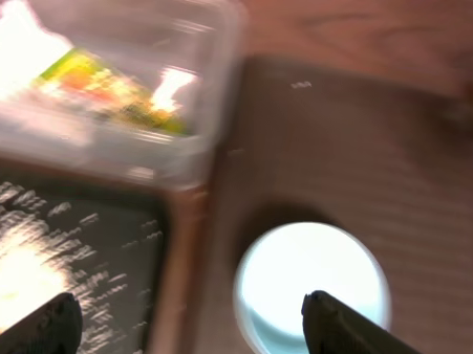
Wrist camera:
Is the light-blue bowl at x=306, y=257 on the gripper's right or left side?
Right.

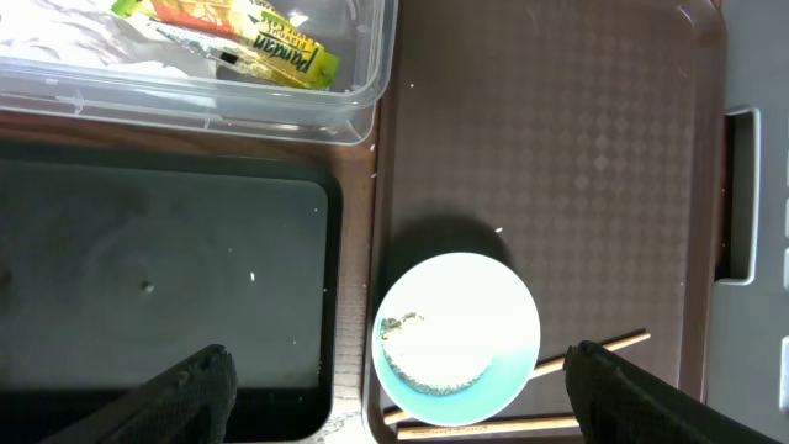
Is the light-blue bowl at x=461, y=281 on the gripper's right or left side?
Right.

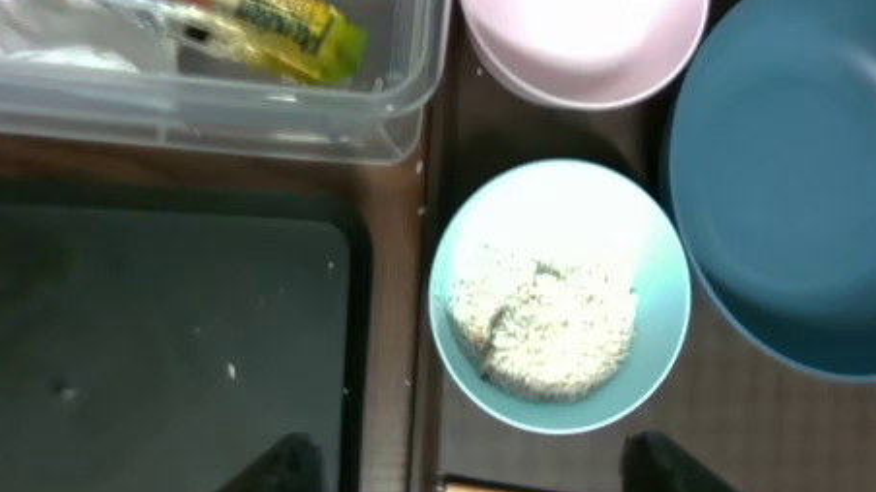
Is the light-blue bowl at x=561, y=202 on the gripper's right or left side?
Right.

